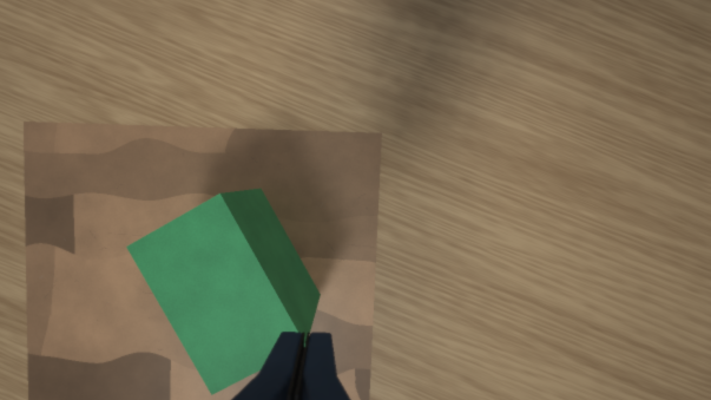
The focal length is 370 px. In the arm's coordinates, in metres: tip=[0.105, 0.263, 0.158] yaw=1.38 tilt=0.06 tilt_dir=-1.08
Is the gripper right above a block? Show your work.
Block: at (228, 283)
Spot straight below the gripper: (330, 264)
Error right in the image ≈ -0.050 m
Error up in the image ≈ 0.009 m, after correcting for the viewing angle (in raw pixels, the point is below the landing spot)
Image right, in the arm's axes = (cos(yaw), sin(yaw)) = (cos(1.38), sin(1.38)) = (0.190, 0.982)
Image up, in the arm's axes = (-sin(yaw), cos(yaw)) = (-0.982, 0.190)
Move = error right × image right + error up × image up = -0.050 × (0.190, 0.982) + 0.009 × (-0.982, 0.190) = (-0.018, -0.047) m
Goal = tip + move = (0.105, 0.263) + (-0.018, -0.047) = (0.087, 0.216) m
Length of the move = √((-0.018)² + (-0.047)²) = 0.050 m
Lined up (within 0.02 m)? 0.050 ≥ 0.02, so no
